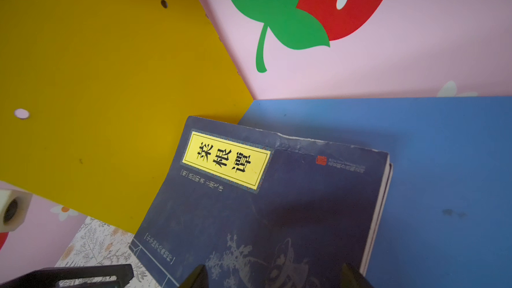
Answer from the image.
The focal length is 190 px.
Looking at this shot, are the fingertips on the left side of the rectangular yellow title label at (236, 161)? Yes or no? Answer: no
To be placed on the book at (266, 207), does the rectangular yellow title label at (236, 161) have to go down or up in the frame? Answer: down
